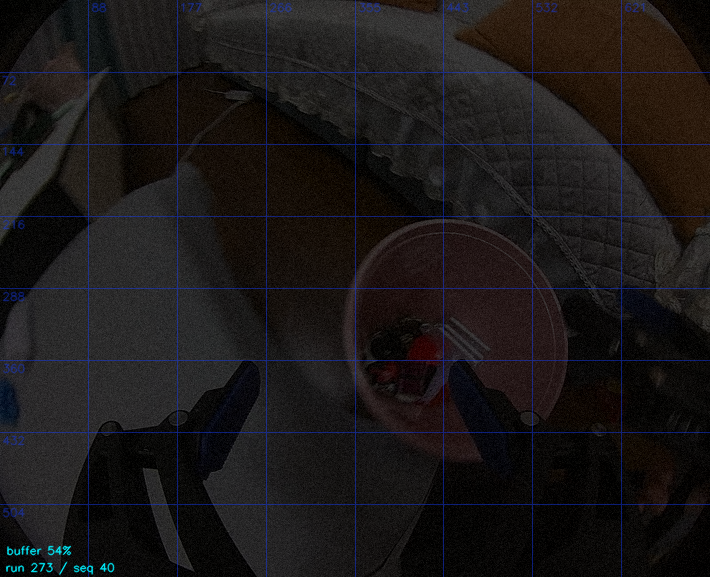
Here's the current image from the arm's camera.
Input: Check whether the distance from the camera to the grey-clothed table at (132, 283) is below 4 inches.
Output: No
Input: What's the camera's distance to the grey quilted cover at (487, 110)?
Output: 11.2 inches
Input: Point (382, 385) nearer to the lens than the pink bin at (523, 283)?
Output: No
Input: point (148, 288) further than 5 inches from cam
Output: Yes
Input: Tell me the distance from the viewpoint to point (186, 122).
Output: 32.7 inches
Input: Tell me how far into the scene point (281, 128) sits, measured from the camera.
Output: 31.2 inches
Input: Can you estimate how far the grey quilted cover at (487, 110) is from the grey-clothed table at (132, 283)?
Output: 18.4 inches
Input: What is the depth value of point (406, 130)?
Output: 16.6 inches
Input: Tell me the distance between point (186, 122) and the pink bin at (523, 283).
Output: 50.5 inches
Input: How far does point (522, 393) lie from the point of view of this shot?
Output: 10.3 inches
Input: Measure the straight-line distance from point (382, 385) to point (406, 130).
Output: 16.9 inches
